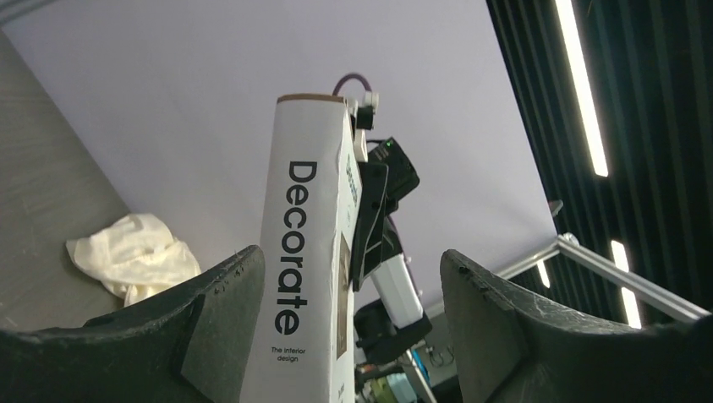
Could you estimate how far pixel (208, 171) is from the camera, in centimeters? 81.7 cm
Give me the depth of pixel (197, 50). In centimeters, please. 74.9 cm
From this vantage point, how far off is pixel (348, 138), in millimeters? 217 mm
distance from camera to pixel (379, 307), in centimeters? 64.6 cm
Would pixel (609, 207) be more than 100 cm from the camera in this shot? yes
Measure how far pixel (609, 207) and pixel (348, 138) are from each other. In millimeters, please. 2892 mm
